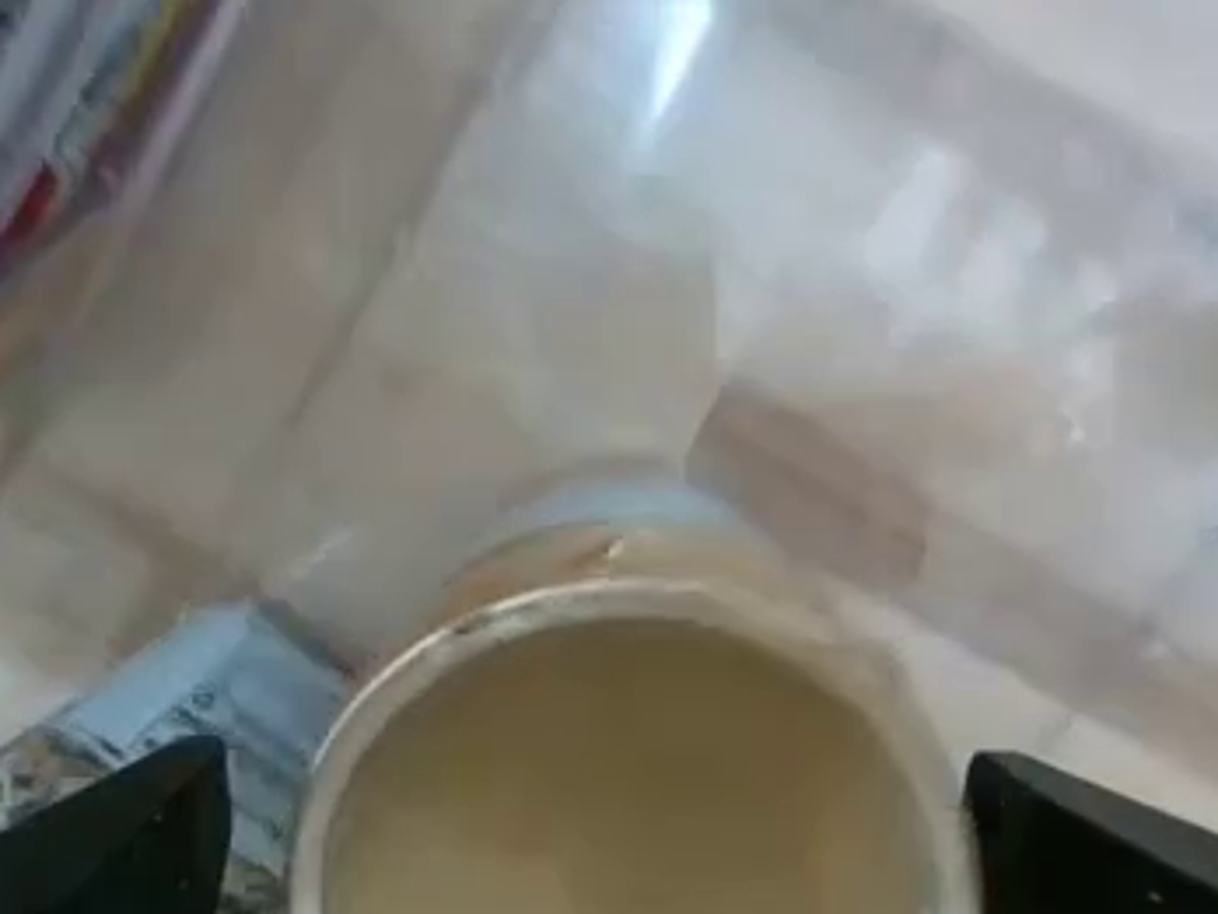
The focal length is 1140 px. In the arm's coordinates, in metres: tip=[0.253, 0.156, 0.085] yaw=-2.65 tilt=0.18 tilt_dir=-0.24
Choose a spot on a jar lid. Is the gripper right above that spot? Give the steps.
Jar lid: pixel (624, 884)
Where the gripper would land: (609, 794)
Gap right in the image ≈ 0.002 m
Gap up in the image ≈ -0.005 m
Image right, in the arm's axes = (cos(yaw), sin(yaw)) = (cos(-2.65), sin(-2.65)) = (-0.882, -0.472)
Image up, in the arm's axes = (-sin(yaw), cos(yaw)) = (0.472, -0.882)
Move = gap right × image right + gap up × image up = 0.002 × (-0.882, -0.472) + (-0.005) × (0.472, -0.882) = (-0.004, 0.003) m
Goal = tip + move = (0.253, 0.156) + (-0.004, 0.003) = (0.249, 0.159) m
Length of the move = √((-0.004)² + 0.003²) = 0.005 m
Lined up (within 0.02 m)? 0.005 < 0.02, so yes
